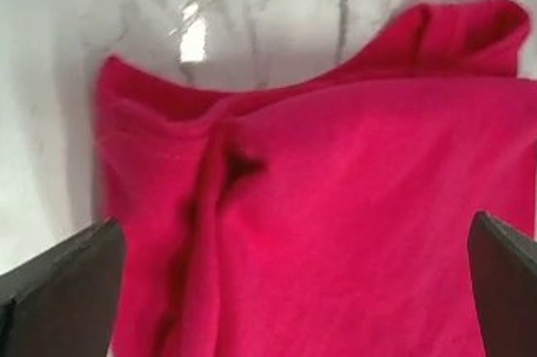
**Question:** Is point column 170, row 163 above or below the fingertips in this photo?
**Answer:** Above.

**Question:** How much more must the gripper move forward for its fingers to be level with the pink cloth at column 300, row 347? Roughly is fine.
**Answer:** 2 cm.

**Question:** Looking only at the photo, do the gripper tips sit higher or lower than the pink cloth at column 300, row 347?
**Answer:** Higher.

